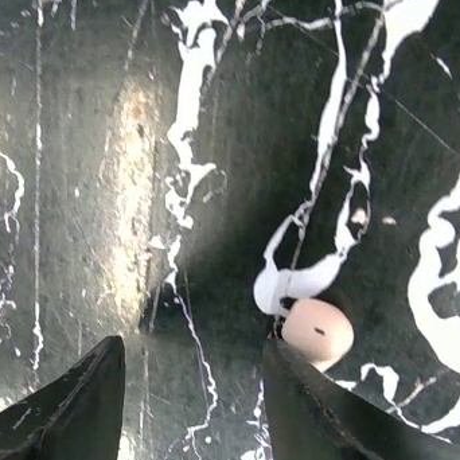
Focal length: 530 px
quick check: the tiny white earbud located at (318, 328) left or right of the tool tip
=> right
